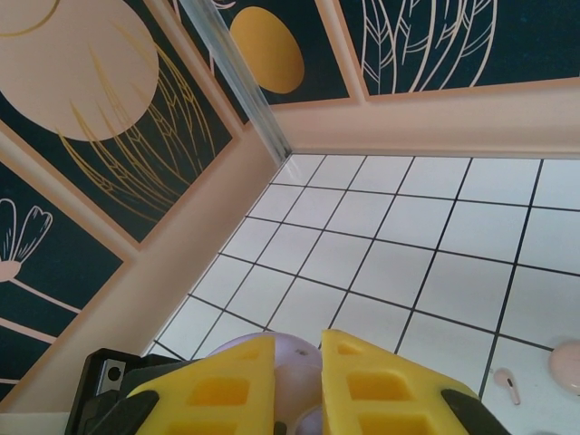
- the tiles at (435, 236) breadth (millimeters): 90
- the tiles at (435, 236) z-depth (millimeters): 534
